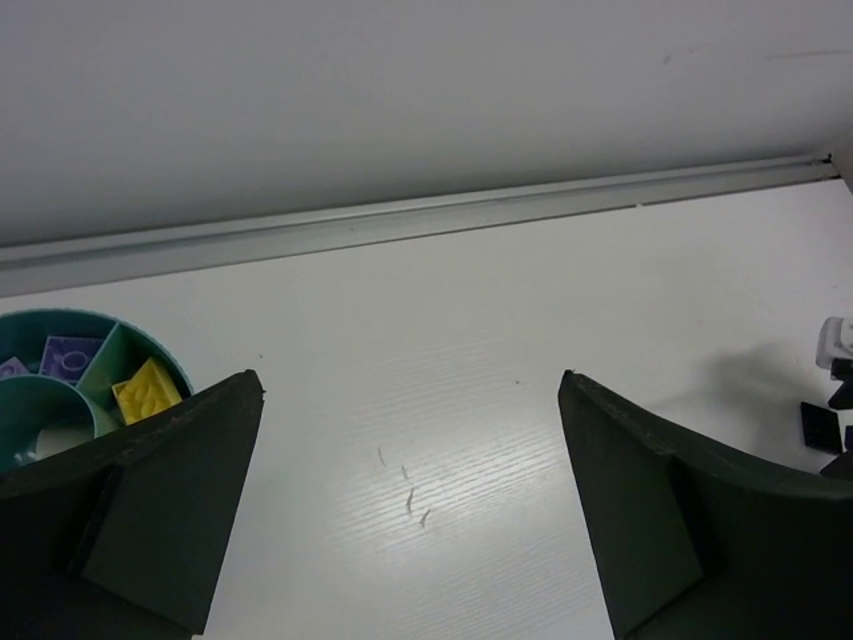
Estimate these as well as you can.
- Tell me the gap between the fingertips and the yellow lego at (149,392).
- 218 mm
